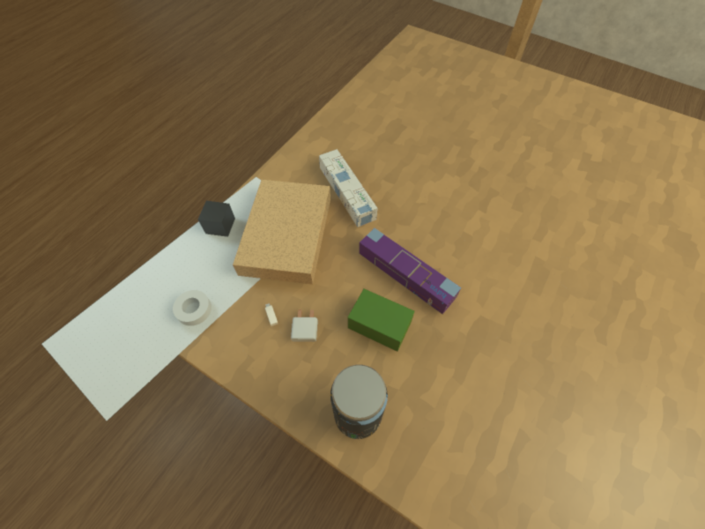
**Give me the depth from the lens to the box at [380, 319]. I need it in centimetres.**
approx. 68.5 cm

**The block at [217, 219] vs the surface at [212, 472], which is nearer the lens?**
the block at [217, 219]

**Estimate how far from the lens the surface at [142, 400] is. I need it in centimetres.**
approx. 129.7 cm

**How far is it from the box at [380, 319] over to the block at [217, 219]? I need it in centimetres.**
approx. 38.3 cm

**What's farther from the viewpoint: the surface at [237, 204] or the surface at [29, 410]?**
the surface at [29, 410]

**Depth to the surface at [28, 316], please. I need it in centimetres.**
approx. 145.3 cm

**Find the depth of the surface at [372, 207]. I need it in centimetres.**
approx. 82.6 cm

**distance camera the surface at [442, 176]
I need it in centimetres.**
approx. 92.3 cm

